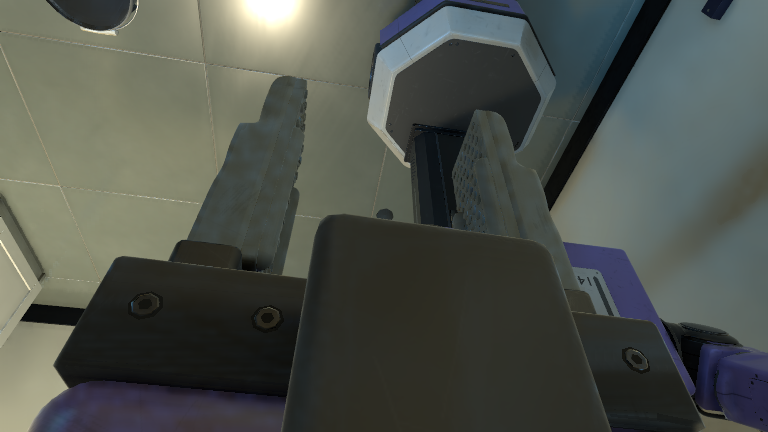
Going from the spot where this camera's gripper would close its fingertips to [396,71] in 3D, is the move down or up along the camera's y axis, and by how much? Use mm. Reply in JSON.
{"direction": "up", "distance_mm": 337}

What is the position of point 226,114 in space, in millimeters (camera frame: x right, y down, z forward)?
(-529, -341, 1510)

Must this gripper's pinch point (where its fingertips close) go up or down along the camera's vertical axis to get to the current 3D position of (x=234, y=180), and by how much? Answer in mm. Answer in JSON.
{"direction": "down", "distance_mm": 22}

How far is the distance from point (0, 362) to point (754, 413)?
8.803ft

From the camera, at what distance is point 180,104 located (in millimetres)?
1486

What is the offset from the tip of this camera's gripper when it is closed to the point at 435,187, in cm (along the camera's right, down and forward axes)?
(12.2, -3.8, 91.3)

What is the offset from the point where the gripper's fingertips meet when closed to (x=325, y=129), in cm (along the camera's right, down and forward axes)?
(-20.2, -26.8, 139.4)

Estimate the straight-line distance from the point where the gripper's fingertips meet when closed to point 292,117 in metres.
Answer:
0.04

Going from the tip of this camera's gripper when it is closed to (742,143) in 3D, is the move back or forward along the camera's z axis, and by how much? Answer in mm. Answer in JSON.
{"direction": "forward", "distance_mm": 749}

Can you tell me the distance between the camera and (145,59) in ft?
4.53

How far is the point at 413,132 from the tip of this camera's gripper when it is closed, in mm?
1121

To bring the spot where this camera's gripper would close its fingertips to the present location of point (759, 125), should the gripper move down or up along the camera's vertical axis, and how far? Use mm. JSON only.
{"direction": "up", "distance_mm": 146}

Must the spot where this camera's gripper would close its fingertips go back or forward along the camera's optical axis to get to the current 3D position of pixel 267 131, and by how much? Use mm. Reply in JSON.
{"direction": "back", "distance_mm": 38}

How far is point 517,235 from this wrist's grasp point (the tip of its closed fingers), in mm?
67

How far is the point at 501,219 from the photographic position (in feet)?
0.36

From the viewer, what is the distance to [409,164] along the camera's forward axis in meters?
1.34

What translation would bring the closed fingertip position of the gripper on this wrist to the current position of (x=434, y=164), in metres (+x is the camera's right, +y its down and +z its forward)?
(0.127, -0.100, 0.980)

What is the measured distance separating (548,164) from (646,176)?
0.49m

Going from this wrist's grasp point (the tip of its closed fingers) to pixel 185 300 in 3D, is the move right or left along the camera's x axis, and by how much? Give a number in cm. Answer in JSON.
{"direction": "left", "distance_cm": 3.1}

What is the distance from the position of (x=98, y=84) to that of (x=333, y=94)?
750 millimetres
